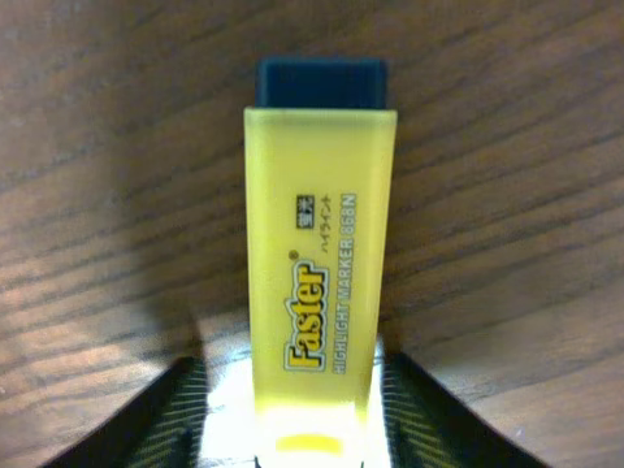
[INFO] the surface at (267, 416) ↔ the highlighter near (317, 234) distance: 4.0 cm
[INFO] direct distance the surface at (311, 122)–the surface at (181, 389): 5.4 cm
[INFO] the surface at (375, 50) → the surface at (401, 219) length: 3.3 cm
[INFO] camera range to the highlighter near (317, 234): 7.2 cm
[INFO] the surface at (375, 50) z-depth: 7.7 cm
[INFO] range to the surface at (267, 416): 8.5 cm
[INFO] the surface at (18, 222) z distance from camera: 8.7 cm
